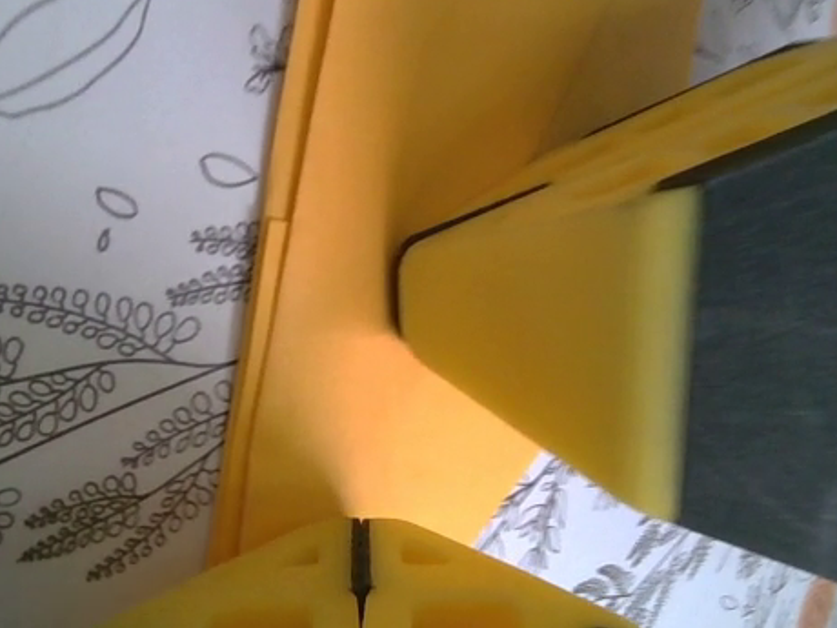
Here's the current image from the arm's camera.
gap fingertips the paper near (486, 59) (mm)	70
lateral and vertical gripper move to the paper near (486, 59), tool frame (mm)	18 right; 58 up
